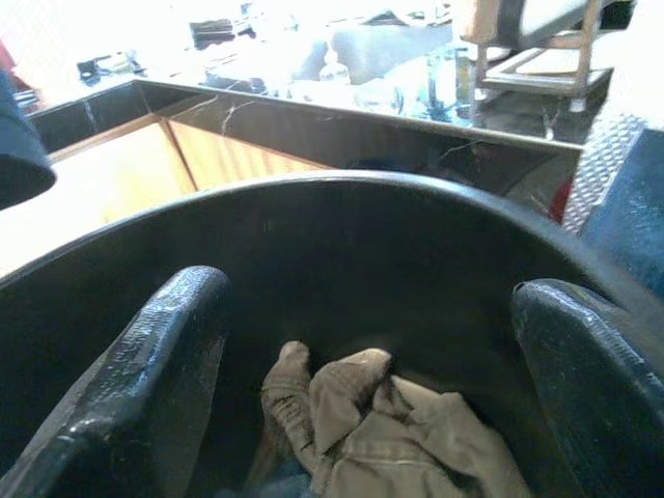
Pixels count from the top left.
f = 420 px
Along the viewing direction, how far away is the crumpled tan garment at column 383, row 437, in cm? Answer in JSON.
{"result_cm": 26.4}
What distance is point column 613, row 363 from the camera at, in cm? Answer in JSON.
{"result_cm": 6.5}
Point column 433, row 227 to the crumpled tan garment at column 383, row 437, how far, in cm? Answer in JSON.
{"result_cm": 14.7}
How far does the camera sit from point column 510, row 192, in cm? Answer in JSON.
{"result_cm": 44.3}
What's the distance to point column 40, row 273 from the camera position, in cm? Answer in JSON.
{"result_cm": 20.0}
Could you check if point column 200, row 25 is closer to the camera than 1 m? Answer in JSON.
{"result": false}
